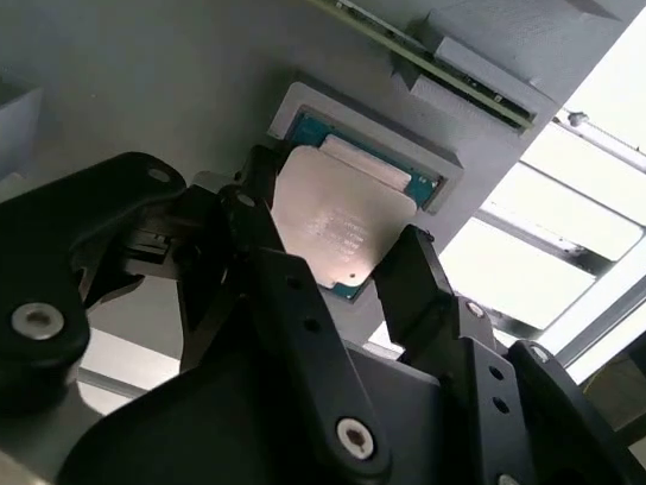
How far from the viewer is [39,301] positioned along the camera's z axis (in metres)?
0.06

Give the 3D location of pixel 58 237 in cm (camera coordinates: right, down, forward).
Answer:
(-4.3, -0.1, 7.4)

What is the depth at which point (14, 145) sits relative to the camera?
141 mm

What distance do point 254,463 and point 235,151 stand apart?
0.353 feet

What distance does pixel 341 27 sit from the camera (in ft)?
0.43

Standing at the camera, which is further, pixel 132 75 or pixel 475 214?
pixel 475 214

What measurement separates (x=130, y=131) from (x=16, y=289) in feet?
0.32

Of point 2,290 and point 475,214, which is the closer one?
point 2,290

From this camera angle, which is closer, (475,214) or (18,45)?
(18,45)

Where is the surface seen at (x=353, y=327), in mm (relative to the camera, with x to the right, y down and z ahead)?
(12, 34, 190)

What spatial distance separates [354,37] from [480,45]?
0.04 metres

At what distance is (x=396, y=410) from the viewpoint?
8.0cm

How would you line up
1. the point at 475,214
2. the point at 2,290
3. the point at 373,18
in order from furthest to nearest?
the point at 475,214 > the point at 373,18 > the point at 2,290

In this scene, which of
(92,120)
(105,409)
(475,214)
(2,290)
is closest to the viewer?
(2,290)

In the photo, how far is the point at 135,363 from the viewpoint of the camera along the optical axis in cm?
21.4

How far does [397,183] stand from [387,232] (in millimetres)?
16

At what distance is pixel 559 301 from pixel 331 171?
4.60 inches

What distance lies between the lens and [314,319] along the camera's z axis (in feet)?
0.26

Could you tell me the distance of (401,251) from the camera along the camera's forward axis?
0.478 feet

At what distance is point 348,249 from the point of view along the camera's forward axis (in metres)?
0.15

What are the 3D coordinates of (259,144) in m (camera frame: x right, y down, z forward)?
(-0.020, -0.031, 0.149)

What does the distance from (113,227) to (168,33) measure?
0.07 m

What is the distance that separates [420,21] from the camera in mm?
128
